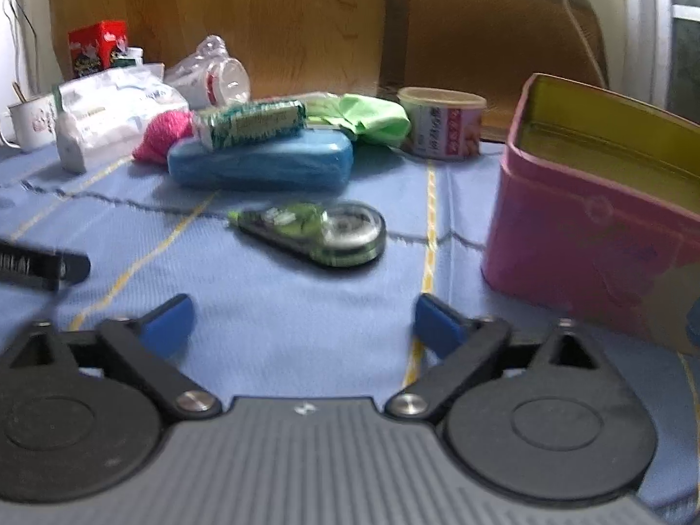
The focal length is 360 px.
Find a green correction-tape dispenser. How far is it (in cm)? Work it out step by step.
Location: (317, 232)
Opposite edges: (257, 238), (387, 234)
Size in pixels = sqrt((387 - 257)**2 + (238 - 234)**2) = 130 px
Real size ~ 7.4 cm
Depth = focal length * real size / size in pixels = 360 * 7.4 / 130 = 20.5 cm
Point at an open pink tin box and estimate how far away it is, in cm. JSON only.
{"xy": [603, 220], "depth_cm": 11.0}
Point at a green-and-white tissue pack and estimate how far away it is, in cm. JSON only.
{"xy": [249, 123], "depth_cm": 23.9}
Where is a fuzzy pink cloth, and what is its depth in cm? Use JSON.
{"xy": [164, 135], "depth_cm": 30.4}
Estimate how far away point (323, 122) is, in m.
0.277
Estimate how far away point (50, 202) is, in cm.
27.7
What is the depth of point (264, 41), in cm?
55.8
